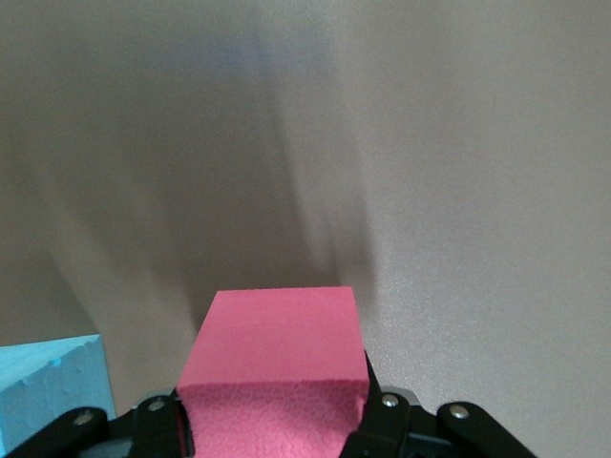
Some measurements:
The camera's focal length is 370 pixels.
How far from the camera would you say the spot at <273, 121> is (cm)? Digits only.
17.8
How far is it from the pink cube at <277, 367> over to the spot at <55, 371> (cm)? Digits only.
10.8
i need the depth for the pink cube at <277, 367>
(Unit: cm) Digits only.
11.7
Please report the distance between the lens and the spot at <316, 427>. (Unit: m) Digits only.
0.115
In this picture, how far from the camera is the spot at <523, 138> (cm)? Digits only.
17.4
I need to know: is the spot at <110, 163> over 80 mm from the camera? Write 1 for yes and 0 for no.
1
